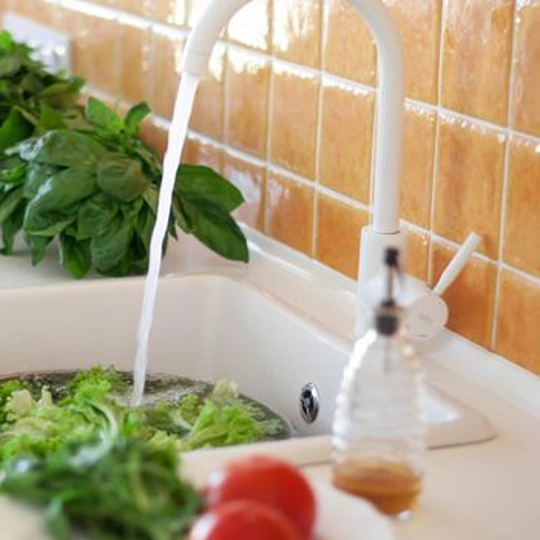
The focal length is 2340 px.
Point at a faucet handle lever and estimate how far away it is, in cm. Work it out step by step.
Pixel: (457, 264)
Edge pixels: (435, 293), (477, 235)
Apparent size = √((477 - 435)² + (293 - 235)²) = 72 px
Actual size ≈ 5.4 cm
Distance from the camera = focal length × actual size / apparent size = 2340 × 5.4 / 72 = 175.5 cm
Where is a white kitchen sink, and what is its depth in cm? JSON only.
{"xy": [91, 338], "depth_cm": 197.7}
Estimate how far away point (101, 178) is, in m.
1.939
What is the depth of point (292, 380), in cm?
188.7
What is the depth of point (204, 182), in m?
1.978
